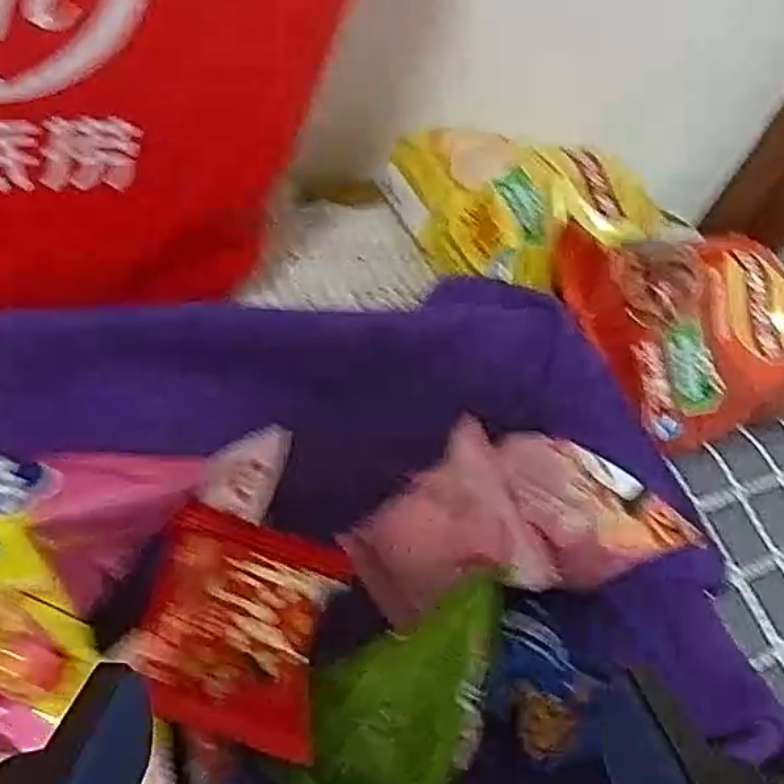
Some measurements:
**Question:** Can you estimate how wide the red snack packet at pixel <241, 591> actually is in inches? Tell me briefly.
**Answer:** About 1.7 inches, judging by the image.

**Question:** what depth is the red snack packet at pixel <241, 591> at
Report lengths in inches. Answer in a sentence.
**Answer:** It's 8.4 inches away.

